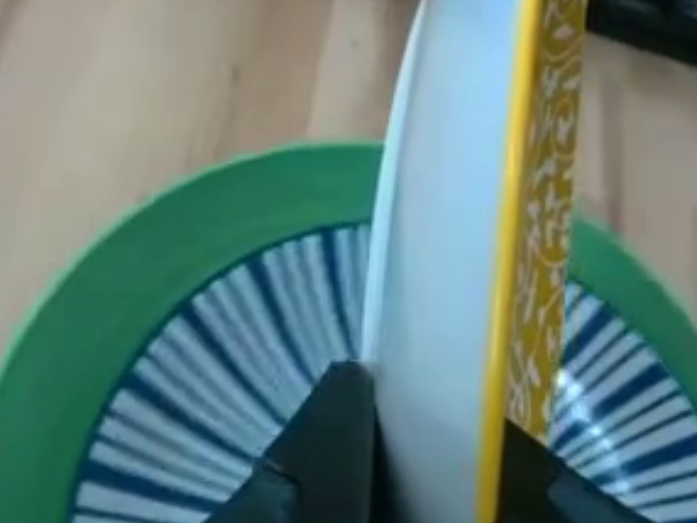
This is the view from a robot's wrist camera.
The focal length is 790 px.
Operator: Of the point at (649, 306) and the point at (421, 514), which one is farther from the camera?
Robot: The point at (649, 306)
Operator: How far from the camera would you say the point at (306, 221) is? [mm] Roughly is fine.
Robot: 262 mm
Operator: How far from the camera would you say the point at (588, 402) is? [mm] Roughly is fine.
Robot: 270 mm
